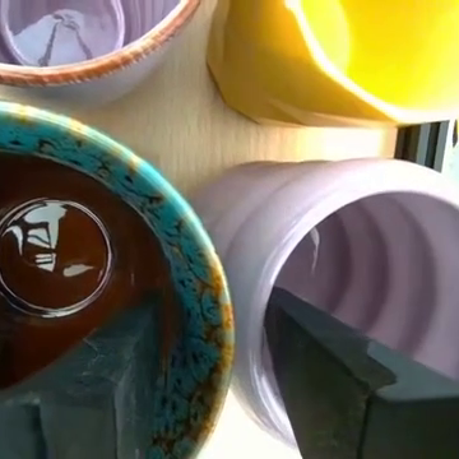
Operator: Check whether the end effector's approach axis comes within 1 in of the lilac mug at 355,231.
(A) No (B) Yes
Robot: A
